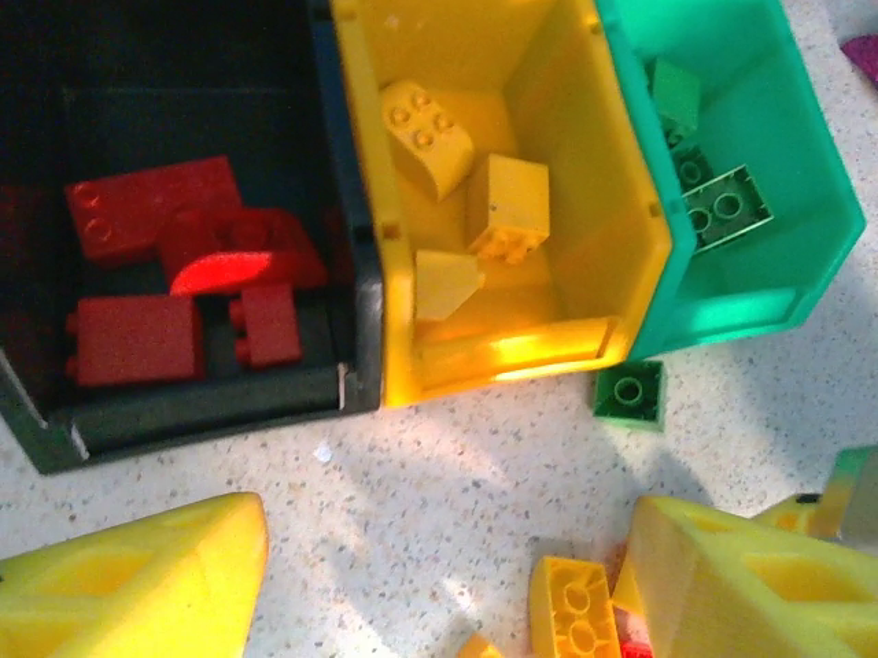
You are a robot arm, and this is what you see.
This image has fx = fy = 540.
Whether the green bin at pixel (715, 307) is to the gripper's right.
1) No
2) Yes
2)
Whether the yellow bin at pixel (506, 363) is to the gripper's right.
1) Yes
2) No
1)
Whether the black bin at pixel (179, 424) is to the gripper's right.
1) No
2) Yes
1)
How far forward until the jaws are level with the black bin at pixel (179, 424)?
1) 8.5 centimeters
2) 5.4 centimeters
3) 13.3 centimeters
1)
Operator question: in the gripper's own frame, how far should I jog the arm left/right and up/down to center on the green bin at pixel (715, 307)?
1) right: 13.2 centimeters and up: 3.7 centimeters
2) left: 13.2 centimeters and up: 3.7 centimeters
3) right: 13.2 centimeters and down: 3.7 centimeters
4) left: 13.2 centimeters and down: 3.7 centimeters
3)
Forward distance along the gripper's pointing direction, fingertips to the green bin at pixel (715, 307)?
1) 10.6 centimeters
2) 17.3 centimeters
2)
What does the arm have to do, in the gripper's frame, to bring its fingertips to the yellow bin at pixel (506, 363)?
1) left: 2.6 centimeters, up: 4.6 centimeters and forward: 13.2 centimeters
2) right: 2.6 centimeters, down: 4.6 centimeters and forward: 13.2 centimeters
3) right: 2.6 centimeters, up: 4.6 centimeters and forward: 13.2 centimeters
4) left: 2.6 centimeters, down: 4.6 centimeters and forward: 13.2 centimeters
2)
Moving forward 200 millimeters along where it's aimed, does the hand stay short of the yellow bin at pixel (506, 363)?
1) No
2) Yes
1)
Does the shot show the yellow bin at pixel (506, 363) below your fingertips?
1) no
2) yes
1)
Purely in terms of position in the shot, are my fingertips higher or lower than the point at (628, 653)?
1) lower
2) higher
2)
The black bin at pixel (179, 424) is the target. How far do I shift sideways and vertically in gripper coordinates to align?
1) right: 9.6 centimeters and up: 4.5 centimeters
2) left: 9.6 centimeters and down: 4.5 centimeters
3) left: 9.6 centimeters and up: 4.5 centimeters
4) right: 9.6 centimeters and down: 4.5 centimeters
2)
